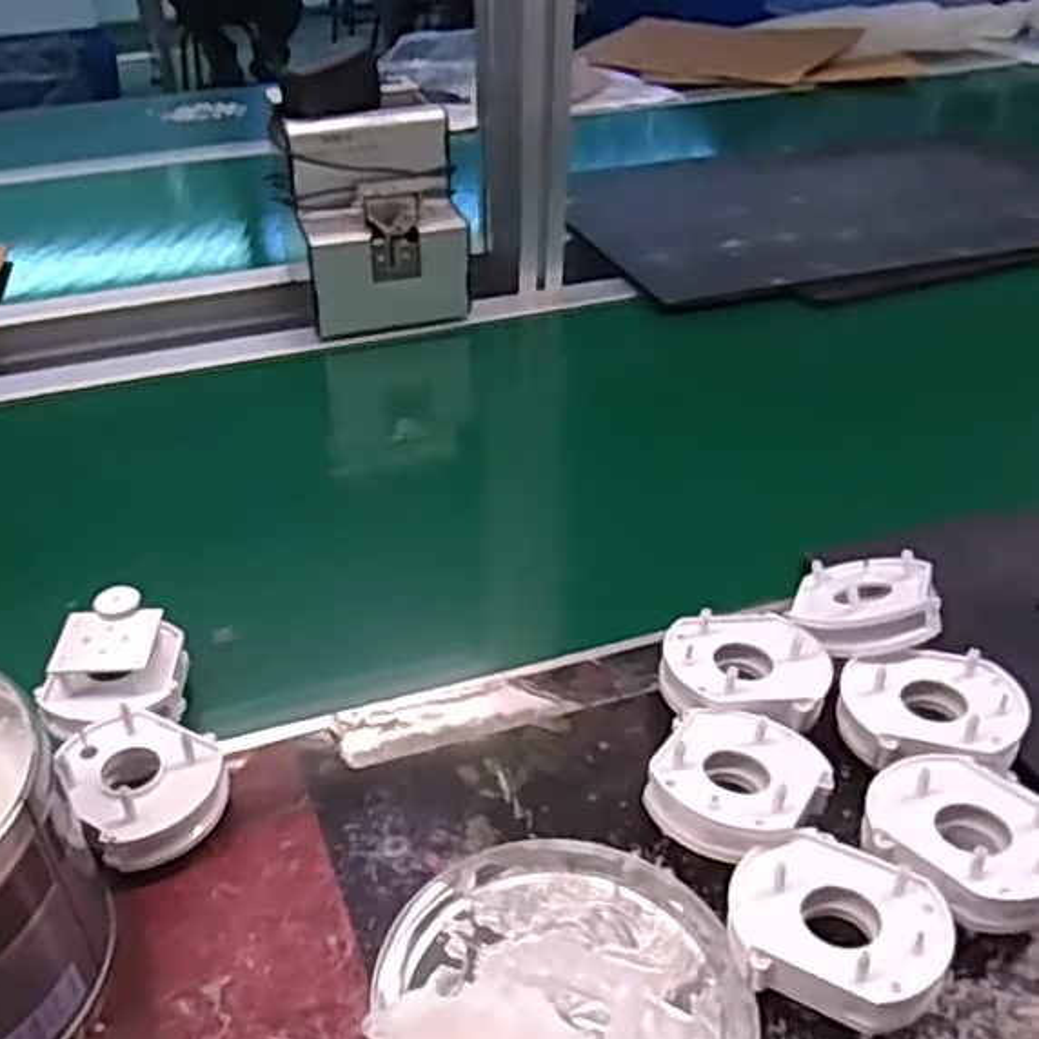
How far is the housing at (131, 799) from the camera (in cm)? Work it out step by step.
Opposite edges: (93, 722), (173, 861)
Real span ≈ 6.7 cm
Apparent span = √((173 - 93)² + (861 - 722)²) = 160 px
Focal length ≈ 1040 px
Depth = focal length · real span / apparent span = 1040 · 6.7 / 160 = 43.5 cm
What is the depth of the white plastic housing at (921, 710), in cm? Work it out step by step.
Opposite edges: (835, 708), (1031, 712)
Real span ≈ 8.2 cm
Apparent span = √((1031 - 835)² + (712 - 708)²) = 196 px
Depth = focal length · real span / apparent span = 1040 · 8.2 / 196 = 43.5 cm
